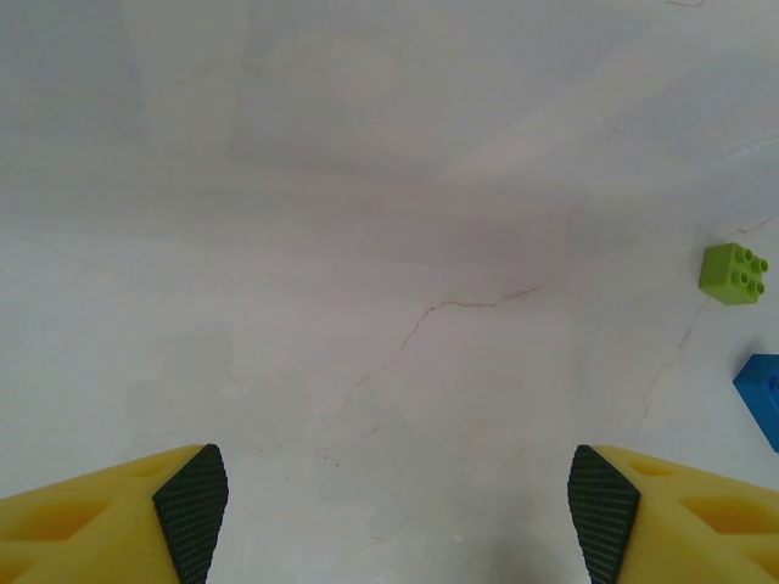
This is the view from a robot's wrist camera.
Where does the small green brick located at (734,269) sit, left or right, with respect to the gripper? -> Right.
How far must the jaws travel forward to reach the level of the small green brick located at (734,269)? -> 0.216 m.
